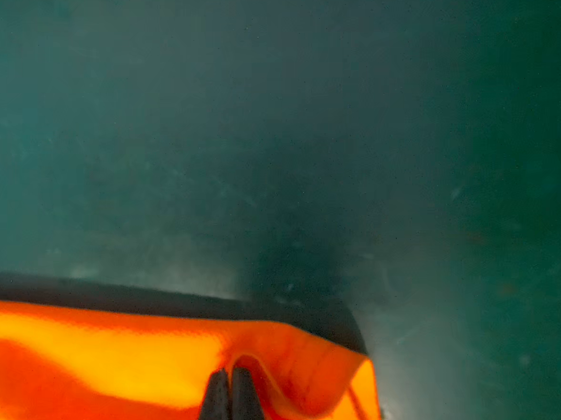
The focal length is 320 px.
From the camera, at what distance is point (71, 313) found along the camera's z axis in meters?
0.10

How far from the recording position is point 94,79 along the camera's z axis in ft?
0.32

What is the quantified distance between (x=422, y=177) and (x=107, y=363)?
117 millimetres

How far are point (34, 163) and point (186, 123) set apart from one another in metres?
0.06

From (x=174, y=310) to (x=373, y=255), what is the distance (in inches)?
2.69

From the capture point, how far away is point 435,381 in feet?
0.37

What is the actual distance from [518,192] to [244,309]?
0.09 meters

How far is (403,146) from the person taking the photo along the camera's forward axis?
0.10 m

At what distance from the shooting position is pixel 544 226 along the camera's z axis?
4.15 inches

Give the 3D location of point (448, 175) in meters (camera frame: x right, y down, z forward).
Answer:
(0.047, -0.009, 0.103)

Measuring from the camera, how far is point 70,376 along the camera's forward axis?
10.6 centimetres

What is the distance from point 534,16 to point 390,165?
48 millimetres

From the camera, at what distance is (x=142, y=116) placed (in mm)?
98

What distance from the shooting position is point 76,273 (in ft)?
0.35

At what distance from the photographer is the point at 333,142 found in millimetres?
101

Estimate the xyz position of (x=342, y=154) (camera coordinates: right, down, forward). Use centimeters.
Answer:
(1.7, -1.6, 10.1)

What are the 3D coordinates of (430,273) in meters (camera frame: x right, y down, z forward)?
(0.044, 0.018, 0.107)

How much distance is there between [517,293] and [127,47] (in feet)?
0.45
